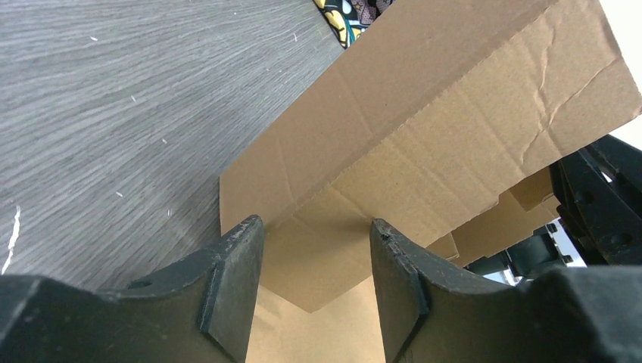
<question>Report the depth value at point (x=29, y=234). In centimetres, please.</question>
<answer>Roughly 11.8cm from the viewpoint.</answer>
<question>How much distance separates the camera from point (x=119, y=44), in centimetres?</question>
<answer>Somewhere near 18.2cm.</answer>
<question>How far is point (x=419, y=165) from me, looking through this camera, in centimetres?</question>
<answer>Estimated at 13.0cm.</answer>
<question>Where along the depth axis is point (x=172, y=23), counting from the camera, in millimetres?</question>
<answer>Its depth is about 225mm.</answer>
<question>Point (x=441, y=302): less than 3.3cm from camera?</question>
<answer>no</answer>
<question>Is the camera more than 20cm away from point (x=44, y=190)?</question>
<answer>no</answer>
